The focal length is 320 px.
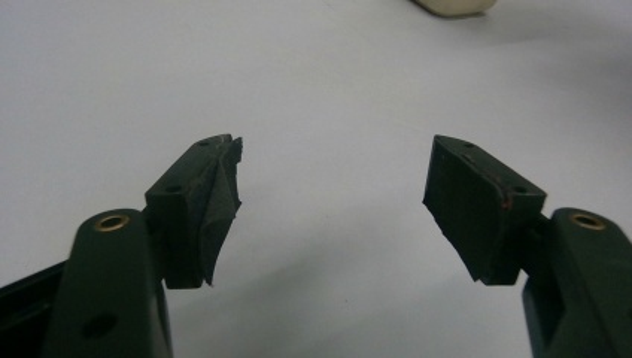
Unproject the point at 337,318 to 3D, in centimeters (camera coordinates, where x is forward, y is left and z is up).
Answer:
(11.8, -0.8, -5.1)

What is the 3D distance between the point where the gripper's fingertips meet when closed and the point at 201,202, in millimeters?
44

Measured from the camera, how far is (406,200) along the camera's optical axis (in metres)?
0.158

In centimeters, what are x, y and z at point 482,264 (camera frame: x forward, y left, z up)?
(8.2, -4.2, -2.2)

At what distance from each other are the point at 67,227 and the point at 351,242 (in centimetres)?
11.3

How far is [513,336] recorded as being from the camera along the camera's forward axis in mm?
123

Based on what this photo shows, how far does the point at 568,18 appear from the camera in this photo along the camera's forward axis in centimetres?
36.0

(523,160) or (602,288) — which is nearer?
(602,288)

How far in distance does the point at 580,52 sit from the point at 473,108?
0.596ft

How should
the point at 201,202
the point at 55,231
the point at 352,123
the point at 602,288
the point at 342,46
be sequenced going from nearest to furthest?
1. the point at 602,288
2. the point at 201,202
3. the point at 55,231
4. the point at 352,123
5. the point at 342,46

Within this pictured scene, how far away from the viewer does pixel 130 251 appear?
0.207 ft

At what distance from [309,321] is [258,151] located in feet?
0.282

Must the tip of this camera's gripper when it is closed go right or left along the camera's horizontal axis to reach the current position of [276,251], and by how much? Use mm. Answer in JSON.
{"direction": "left", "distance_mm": 21}

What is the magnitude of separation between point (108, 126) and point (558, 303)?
18.8cm

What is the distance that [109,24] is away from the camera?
220 mm

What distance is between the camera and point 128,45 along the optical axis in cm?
20.8

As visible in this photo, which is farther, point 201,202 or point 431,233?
point 431,233

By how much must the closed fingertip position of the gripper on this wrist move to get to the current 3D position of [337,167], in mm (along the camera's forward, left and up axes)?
(58, -6, 1)

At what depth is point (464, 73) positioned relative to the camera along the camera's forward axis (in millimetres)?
247

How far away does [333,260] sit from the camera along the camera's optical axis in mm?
132

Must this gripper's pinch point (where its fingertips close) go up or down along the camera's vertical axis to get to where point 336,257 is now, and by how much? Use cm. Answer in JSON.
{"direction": "down", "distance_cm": 3.7}

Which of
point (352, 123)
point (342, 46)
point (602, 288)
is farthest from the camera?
point (342, 46)

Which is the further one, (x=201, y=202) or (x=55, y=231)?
(x=55, y=231)

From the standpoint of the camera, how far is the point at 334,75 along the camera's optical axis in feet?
0.720

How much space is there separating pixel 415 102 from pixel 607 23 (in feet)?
1.096

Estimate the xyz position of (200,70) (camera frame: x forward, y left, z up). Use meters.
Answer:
(0.202, 0.072, 0.068)
